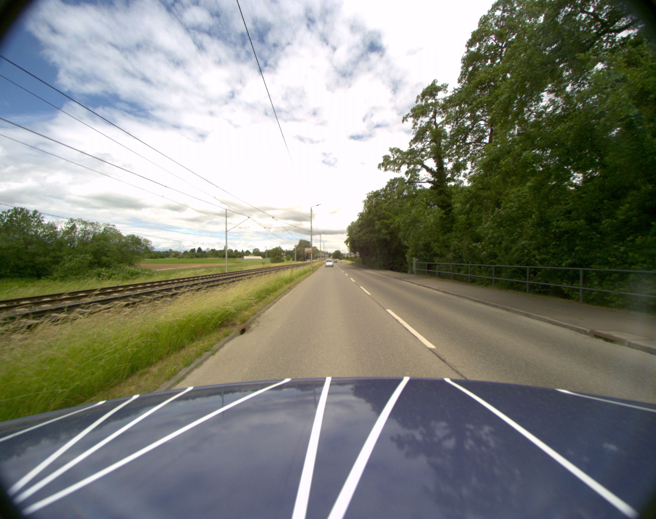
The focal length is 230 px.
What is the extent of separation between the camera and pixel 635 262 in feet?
20.0

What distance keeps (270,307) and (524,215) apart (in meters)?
13.3

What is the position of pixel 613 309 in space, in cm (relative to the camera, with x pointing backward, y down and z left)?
(-658, 135, -813)

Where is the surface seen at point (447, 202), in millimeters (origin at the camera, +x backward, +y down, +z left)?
(-17776, -4585, -9153)

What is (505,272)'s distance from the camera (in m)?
10.8

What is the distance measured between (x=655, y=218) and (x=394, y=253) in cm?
2924

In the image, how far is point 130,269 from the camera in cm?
3413

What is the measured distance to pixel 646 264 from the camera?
6.11 metres

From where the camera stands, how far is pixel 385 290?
12.6 meters

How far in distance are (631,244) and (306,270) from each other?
21744mm

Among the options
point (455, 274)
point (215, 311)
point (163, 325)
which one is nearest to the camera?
point (163, 325)

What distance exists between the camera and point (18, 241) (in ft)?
93.0

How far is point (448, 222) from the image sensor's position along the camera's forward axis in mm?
18164

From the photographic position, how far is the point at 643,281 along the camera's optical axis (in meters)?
6.00

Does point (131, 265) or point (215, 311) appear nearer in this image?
point (215, 311)

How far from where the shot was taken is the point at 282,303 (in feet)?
27.4

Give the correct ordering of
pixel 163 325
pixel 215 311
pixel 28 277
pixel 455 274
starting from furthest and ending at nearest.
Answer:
pixel 28 277 > pixel 455 274 > pixel 215 311 > pixel 163 325

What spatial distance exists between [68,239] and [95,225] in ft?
17.1

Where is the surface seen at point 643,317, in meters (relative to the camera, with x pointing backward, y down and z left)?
(-6.25, 1.49, -8.52)

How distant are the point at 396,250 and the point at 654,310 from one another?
2922 centimetres

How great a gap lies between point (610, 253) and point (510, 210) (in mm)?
5540

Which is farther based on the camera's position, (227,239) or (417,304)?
(227,239)

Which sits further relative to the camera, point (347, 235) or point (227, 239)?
point (347, 235)
